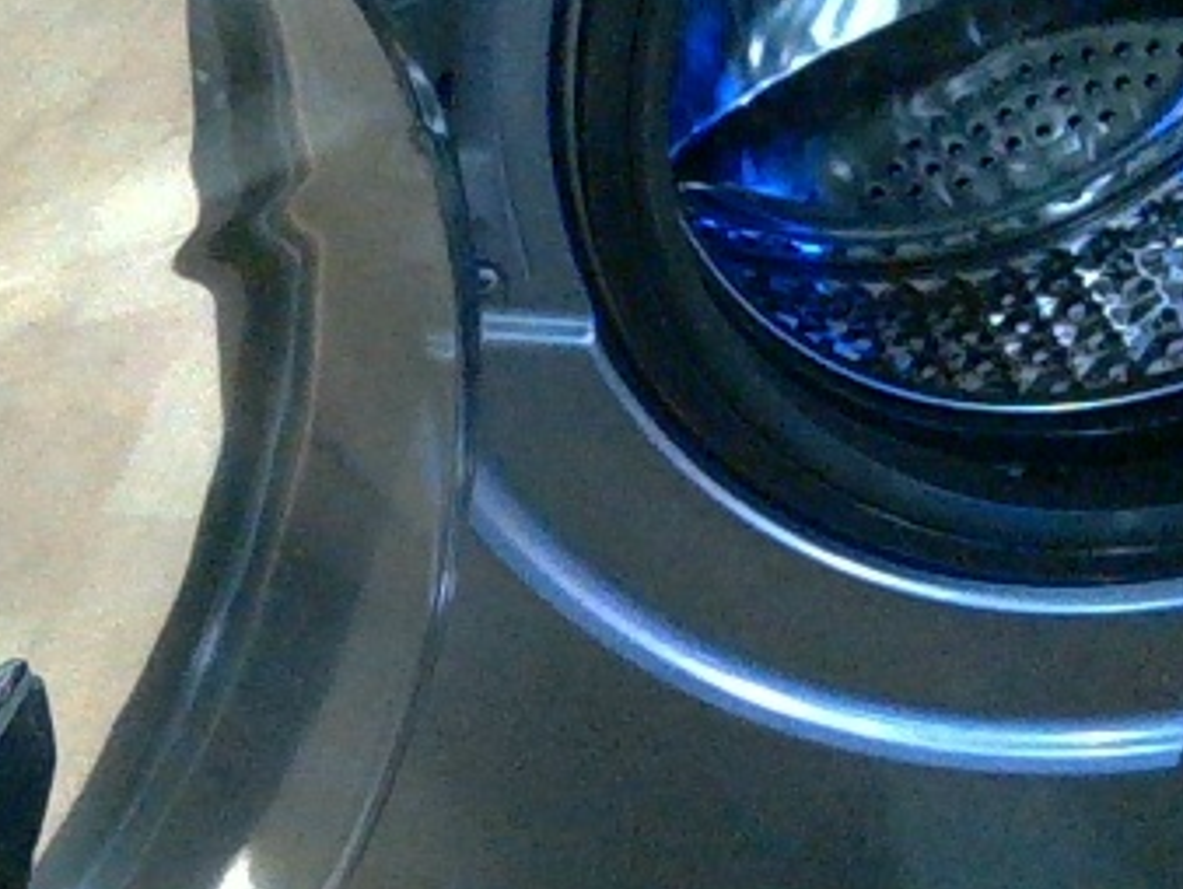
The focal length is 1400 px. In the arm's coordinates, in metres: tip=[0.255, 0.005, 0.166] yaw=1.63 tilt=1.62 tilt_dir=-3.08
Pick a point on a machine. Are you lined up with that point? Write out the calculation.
Machine: at (824, 659)
Going straight down, the gripper lands: below the picture
Error right in the picture ≈ 0.128 m
Error up in the picture ≈ 0.347 m
Picture right, in the arm's axes = (cos(yaw), sin(yaw)) = (cos(1.63), sin(1.63)) = (-0.059, 0.998)
Picture up, in the arm's axes = (-sin(yaw), cos(yaw)) = (-0.998, -0.059)
Move = error right · picture right + error up · picture up = 0.128 · (-0.059, 0.998) + 0.347 · (-0.998, -0.059) = (-0.354, 0.107) m
Target = tip + move = (0.255, 0.005) + (-0.354, 0.107) = (-0.099, 0.112) m
Length of the move = √((-0.354)² + 0.107²) = 0.370 m
Lined up (within 0.02 m)? 0.370 ≥ 0.02, so no
